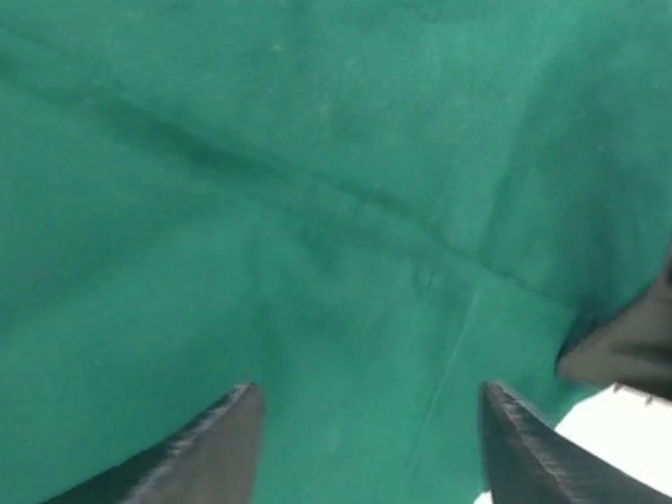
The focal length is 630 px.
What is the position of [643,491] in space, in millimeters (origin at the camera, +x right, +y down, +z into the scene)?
(41, 32, 79)

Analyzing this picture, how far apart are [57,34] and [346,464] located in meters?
0.190

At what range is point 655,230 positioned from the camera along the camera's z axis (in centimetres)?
35.7

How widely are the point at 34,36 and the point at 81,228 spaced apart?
5.6 cm

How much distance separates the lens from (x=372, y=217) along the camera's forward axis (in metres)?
0.257

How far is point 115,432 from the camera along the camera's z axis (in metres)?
0.219

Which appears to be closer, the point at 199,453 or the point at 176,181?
the point at 199,453

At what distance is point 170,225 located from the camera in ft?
0.717

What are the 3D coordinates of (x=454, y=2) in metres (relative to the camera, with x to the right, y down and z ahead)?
(0.049, -0.101, 0.256)

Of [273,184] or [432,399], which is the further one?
[432,399]

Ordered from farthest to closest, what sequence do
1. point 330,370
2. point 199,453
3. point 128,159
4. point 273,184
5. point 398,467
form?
point 398,467, point 330,370, point 273,184, point 128,159, point 199,453

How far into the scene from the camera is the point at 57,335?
8.25 inches

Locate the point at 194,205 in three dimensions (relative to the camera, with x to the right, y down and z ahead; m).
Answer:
(-0.047, -0.015, 0.220)

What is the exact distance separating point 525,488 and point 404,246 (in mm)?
181

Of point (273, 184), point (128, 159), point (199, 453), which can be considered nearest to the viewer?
point (199, 453)

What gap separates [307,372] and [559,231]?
15.4 centimetres

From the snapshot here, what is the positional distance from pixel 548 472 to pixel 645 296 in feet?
0.753

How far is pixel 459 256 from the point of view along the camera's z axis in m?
0.286

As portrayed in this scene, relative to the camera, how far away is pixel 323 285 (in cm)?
25.4

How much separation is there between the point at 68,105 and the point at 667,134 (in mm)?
309

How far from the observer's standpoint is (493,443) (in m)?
0.125

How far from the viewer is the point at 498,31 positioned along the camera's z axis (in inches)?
10.67

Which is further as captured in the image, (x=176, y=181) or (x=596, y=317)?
(x=596, y=317)
